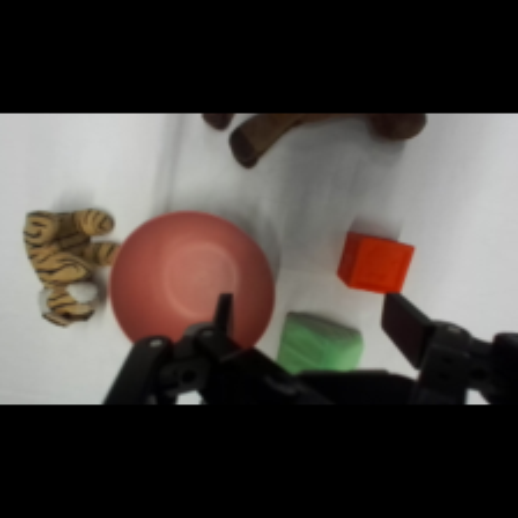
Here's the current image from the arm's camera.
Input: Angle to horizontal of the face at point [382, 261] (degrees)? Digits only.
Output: 3
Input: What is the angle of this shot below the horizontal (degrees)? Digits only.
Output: 79
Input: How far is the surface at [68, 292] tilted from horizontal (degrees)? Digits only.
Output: 14
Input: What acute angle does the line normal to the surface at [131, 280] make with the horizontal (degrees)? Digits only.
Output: 33
